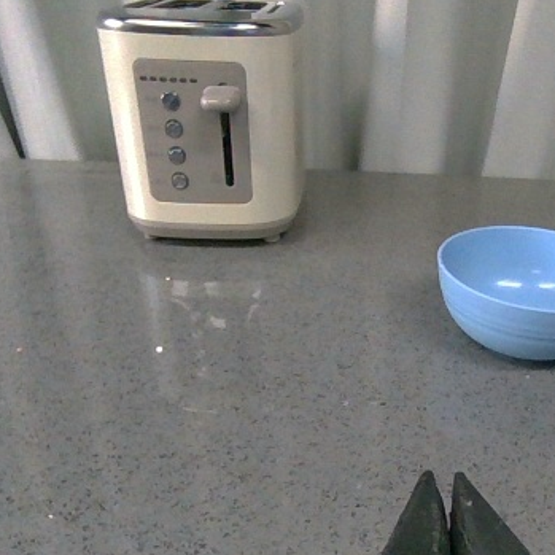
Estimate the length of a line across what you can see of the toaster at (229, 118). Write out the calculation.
Physical size: about 14.6 cm
Endpoints: (112, 118), (299, 118)
Size in the image = 299 - 112 = 187 px
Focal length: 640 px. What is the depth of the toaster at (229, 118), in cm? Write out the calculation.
Depth = focal length * physical size / size in the image = 640 * 14.6 / 187 = 50.0 cm
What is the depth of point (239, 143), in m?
0.498
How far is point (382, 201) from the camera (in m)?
0.702
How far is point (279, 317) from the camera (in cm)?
46.2
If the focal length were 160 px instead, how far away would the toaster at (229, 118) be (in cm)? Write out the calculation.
Depth = focal length * physical size / size in the image = 160 * 14.6 / 187 = 12.5 cm
